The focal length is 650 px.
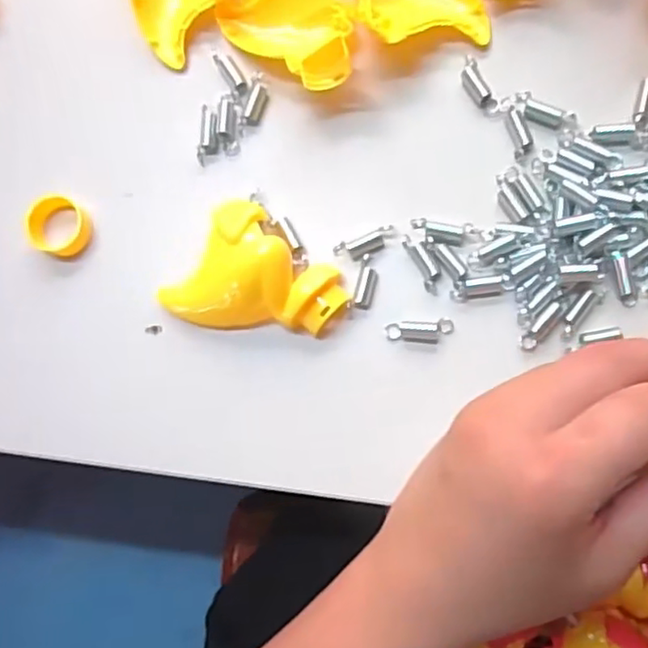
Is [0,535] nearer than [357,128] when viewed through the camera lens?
No

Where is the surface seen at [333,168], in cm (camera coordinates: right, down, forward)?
(0.5, -6.9, 29.1)

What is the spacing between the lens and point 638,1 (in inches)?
11.01

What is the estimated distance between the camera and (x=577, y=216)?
0.262 metres

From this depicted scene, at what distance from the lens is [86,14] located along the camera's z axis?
316 mm

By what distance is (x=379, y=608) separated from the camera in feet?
0.774

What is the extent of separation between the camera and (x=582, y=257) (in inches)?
10.30

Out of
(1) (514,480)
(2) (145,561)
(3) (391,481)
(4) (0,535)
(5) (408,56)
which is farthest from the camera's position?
(2) (145,561)

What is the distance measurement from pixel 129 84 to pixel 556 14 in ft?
0.640

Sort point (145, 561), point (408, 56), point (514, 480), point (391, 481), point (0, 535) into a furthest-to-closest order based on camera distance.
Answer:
point (145, 561)
point (0, 535)
point (408, 56)
point (391, 481)
point (514, 480)

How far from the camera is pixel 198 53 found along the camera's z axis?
0.994 ft

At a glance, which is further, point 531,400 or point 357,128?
point 357,128

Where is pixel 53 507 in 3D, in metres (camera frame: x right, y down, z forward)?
(-0.493, 0.336, 1.199)

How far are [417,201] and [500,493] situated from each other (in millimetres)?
137

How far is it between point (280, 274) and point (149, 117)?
10.5 centimetres

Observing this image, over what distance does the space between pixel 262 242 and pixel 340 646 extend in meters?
0.161

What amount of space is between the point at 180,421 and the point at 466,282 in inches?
5.36

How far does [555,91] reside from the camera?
0.280m

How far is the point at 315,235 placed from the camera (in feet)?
0.932

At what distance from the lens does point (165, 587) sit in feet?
4.329

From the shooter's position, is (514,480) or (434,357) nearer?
(514,480)

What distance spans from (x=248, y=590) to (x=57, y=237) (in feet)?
1.032

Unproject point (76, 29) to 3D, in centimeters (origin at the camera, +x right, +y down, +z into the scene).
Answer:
(-11.6, -13.9, 31.6)
